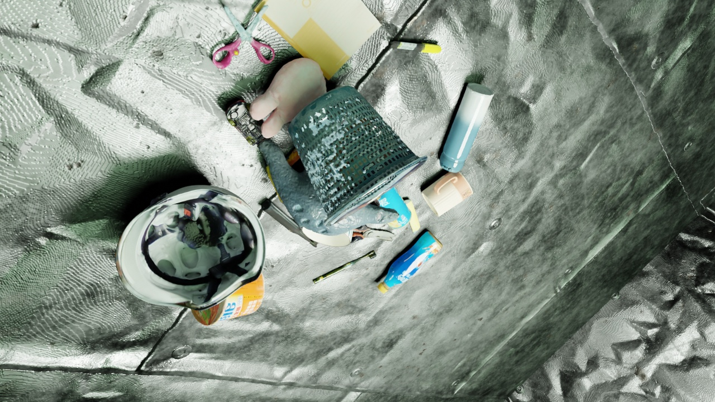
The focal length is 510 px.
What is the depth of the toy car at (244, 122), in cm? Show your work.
Edge pixels: (232, 103), (256, 144)
Real size across the line of sight ≈ 8.7 cm
Size in the image = √((256 - 232)² + (144 - 103)²) = 48 px
Depth = focal length × real size / size in the image = 510 × 8.7 / 48 = 92.4 cm
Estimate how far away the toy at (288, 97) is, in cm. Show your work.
Edge pixels: (254, 119), (318, 65)
Real size across the line of sight ≈ 15.5 cm
Size in the image = √((318 - 254)² + (119 - 65)²) = 84 px
Depth = focal length × real size / size in the image = 510 × 15.5 / 84 = 94.1 cm
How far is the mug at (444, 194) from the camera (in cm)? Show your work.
Edge pixels: (428, 205), (466, 179)
Real size across the line of sight ≈ 11.8 cm
Size in the image = √((466 - 428)² + (205 - 179)²) = 46 px
Depth = focal length × real size / size in the image = 510 × 11.8 / 46 = 130.8 cm
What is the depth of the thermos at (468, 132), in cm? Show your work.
Edge pixels: (482, 84), (448, 170)
Real size across the line of sight ≈ 22.0 cm
Size in the image = √((482 - 448)² + (170 - 84)²) = 92 px
Depth = focal length × real size / size in the image = 510 × 22.0 / 92 = 122.0 cm
